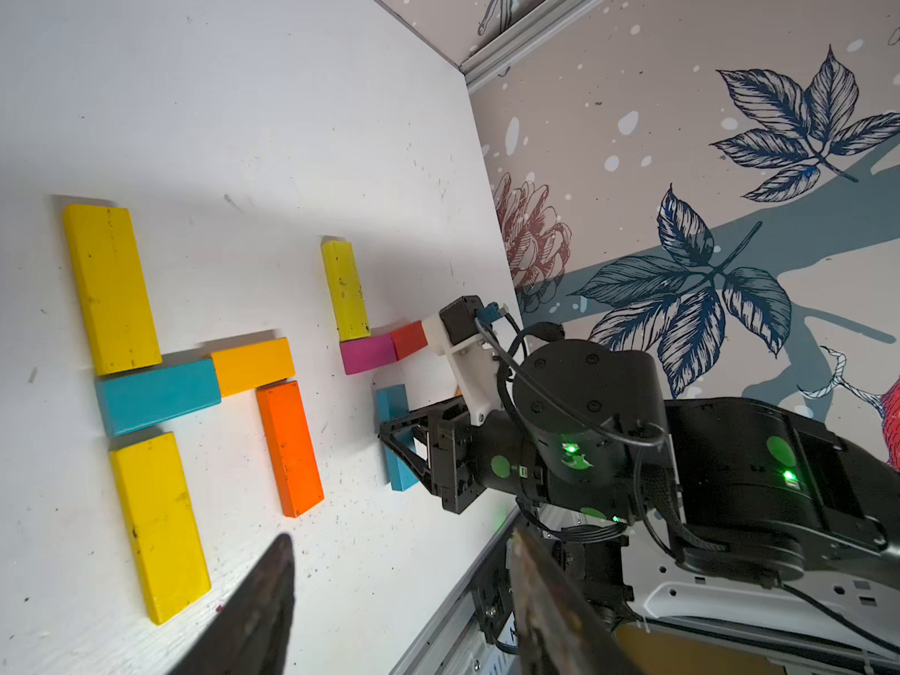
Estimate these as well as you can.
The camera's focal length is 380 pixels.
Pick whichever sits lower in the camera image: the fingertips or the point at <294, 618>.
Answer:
the point at <294, 618>
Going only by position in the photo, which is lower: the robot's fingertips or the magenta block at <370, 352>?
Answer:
the robot's fingertips
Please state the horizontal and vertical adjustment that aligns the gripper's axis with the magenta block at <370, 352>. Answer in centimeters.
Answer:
left 2.8 / down 9.3
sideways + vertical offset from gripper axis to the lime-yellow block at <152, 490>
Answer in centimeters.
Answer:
left 13.8 / down 8.1
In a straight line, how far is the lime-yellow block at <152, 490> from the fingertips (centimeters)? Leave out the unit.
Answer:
18.2
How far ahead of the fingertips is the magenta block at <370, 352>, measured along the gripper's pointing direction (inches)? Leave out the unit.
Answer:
10.0
